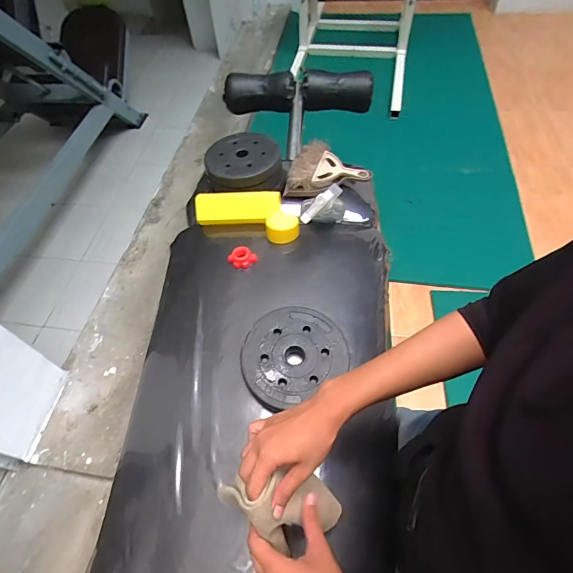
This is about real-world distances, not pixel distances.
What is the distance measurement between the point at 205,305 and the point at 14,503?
96.0 centimetres

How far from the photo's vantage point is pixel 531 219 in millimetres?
1587

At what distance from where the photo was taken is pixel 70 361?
1.305 metres

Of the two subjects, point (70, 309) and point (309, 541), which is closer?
point (309, 541)

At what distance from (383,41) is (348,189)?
1.802 m

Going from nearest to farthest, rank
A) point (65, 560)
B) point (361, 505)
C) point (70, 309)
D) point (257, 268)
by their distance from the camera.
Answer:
1. point (361, 505)
2. point (257, 268)
3. point (65, 560)
4. point (70, 309)

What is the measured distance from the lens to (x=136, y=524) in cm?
54.8

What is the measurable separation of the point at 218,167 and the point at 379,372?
2.000ft

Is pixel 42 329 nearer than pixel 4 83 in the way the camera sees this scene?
Yes

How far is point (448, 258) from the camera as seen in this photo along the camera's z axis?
1950 millimetres

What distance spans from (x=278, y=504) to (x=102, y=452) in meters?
0.950

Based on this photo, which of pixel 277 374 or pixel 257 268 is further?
pixel 257 268

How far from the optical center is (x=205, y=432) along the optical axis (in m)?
0.589

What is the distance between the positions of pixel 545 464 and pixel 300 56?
276.3cm

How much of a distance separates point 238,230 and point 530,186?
140.2 centimetres

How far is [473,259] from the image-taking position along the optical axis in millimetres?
1960

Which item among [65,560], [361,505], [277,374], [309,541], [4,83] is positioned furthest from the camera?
[4,83]

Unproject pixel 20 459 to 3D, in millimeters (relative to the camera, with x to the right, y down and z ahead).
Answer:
(-780, 506, 1106)

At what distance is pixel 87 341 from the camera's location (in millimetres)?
1338

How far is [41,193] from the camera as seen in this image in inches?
82.32

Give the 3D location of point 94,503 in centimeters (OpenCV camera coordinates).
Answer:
(-54.8, 61.7, 107.9)

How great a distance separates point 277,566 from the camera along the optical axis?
0.370 m

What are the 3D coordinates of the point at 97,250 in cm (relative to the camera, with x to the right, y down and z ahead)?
(-94.5, -18.2, 190.5)
